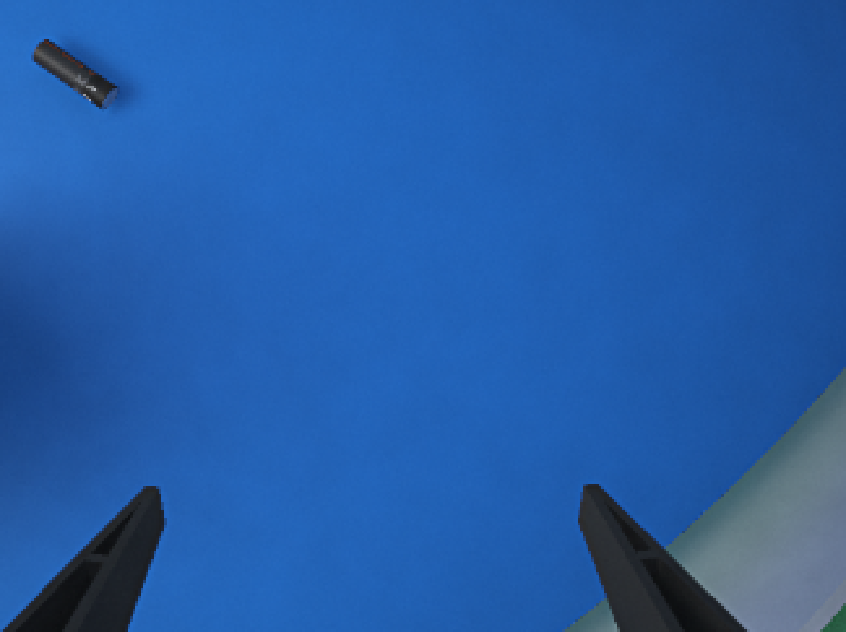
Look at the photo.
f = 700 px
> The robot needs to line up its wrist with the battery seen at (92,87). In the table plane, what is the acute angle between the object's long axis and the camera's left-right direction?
approximately 33°
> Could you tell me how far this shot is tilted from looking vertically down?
approximately 16°
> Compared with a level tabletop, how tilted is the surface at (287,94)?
approximately 0°
